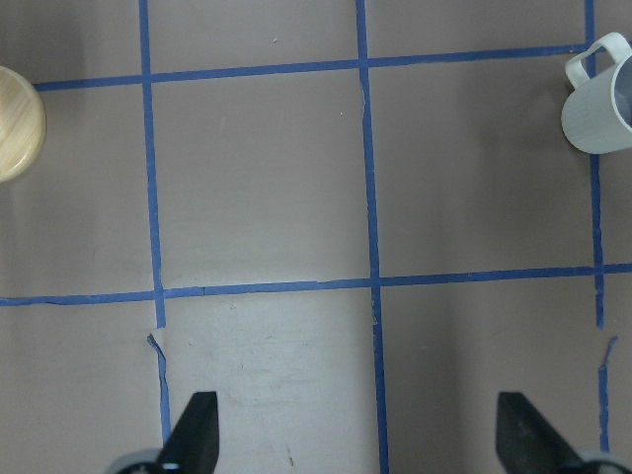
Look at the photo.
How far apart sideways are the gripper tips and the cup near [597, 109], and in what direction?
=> Right 24.1 centimeters.
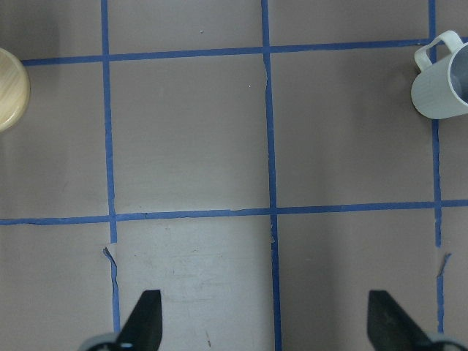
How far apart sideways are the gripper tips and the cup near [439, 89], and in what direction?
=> Right 23.8 centimeters.
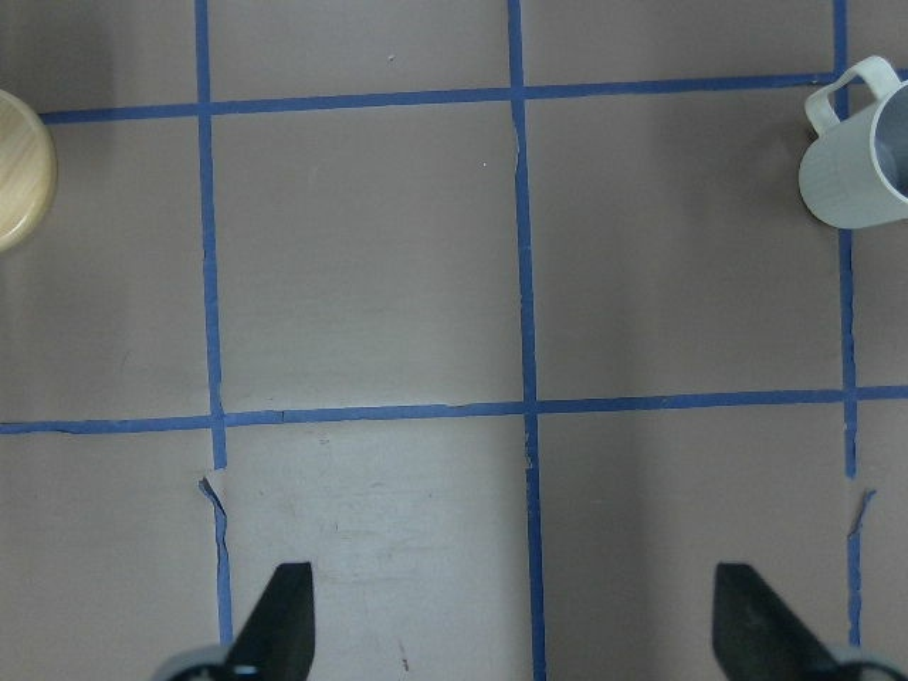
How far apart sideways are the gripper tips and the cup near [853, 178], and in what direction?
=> Right 24.0 centimeters.
